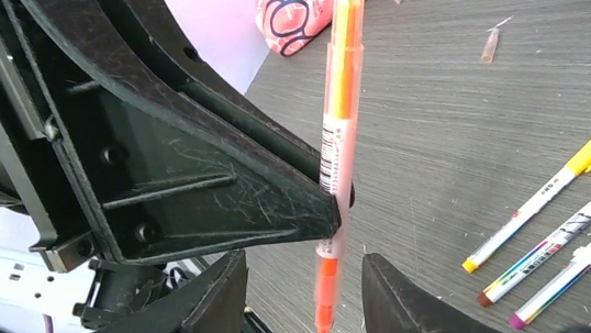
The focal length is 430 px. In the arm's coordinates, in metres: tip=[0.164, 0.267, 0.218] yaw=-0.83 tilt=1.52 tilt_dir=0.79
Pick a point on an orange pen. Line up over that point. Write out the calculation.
Orange pen: at (345, 50)
Spot straight below the gripper: (303, 261)
Error right in the image ≈ 0.053 m
Error up in the image ≈ 0.028 m
Image right, in the arm's axes = (cos(yaw), sin(yaw)) = (cos(-0.83), sin(-0.83)) = (0.675, -0.738)
Image up, in the arm's axes = (-sin(yaw), cos(yaw)) = (0.738, 0.675)
Move = error right * image right + error up * image up = 0.053 * (0.675, -0.738) + 0.028 * (0.738, 0.675) = (0.056, -0.020) m
Target = tip + move = (0.164, 0.267) + (0.056, -0.020) = (0.220, 0.247) m
Distance to move = sqrt(0.056^2 + (-0.020)^2) = 0.059 m
Lined up already (within 0.02 m)? 0.059 >= 0.02, so no
